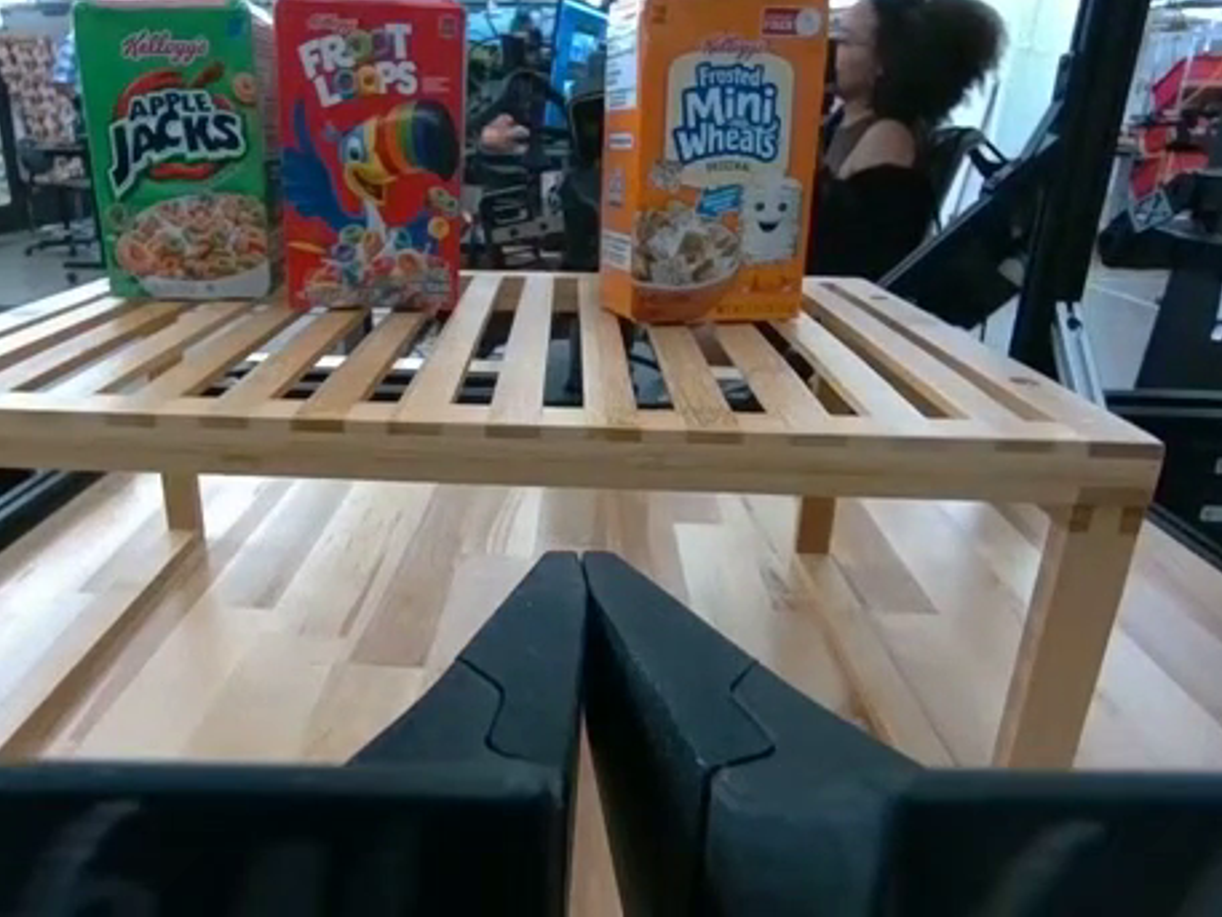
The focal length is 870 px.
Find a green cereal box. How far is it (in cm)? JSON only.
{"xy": [177, 65], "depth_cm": 35.8}
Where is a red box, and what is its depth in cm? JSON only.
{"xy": [370, 38], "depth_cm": 34.2}
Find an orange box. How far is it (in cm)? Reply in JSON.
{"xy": [712, 78], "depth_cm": 31.9}
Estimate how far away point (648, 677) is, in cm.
7.3
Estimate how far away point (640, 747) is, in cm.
7.5
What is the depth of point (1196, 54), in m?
3.981
